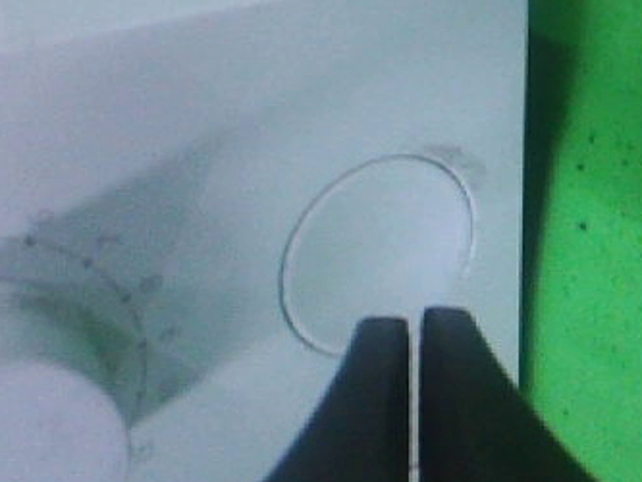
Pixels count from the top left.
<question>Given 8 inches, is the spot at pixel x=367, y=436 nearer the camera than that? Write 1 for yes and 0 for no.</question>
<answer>1</answer>
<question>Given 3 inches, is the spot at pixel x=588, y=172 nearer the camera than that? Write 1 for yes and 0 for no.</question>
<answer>0</answer>
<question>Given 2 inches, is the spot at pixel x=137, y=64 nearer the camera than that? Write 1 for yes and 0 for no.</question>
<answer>0</answer>
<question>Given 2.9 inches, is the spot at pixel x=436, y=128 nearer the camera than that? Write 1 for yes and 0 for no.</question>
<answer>0</answer>
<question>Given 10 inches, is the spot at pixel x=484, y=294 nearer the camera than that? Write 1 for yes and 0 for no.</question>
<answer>1</answer>
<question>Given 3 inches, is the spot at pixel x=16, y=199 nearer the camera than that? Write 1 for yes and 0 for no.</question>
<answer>0</answer>
